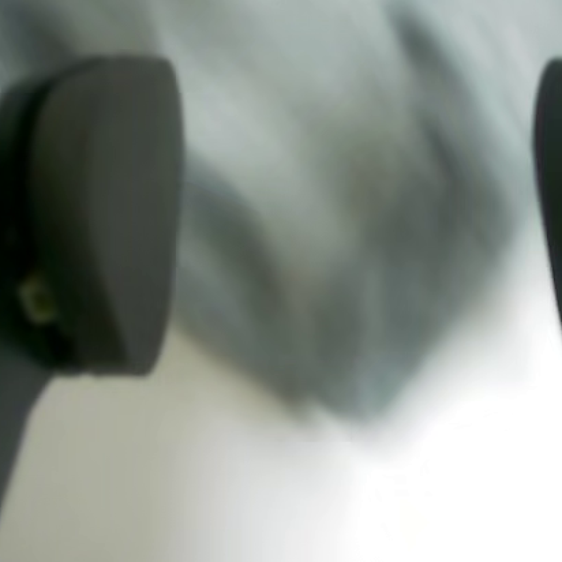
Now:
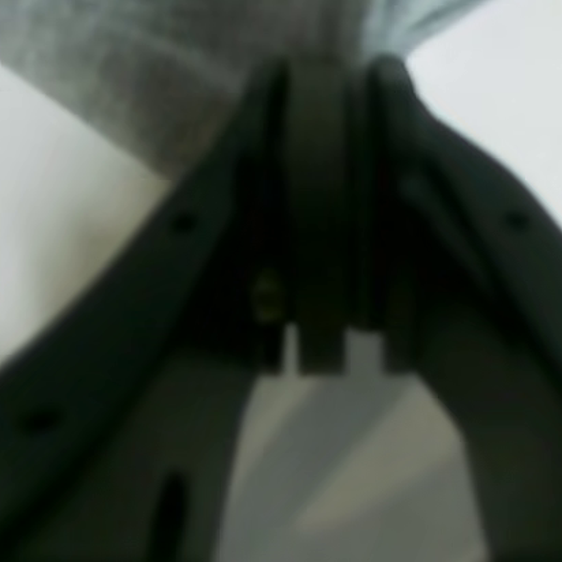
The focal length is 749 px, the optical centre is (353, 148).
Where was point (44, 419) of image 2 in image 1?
on the gripper
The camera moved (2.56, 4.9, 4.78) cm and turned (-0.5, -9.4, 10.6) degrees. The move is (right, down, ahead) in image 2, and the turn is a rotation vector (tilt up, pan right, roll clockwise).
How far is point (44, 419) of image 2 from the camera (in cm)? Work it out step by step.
Same point in image 1: it moves with the camera, so can't triangulate
Estimated depth ≈ 5.9 cm
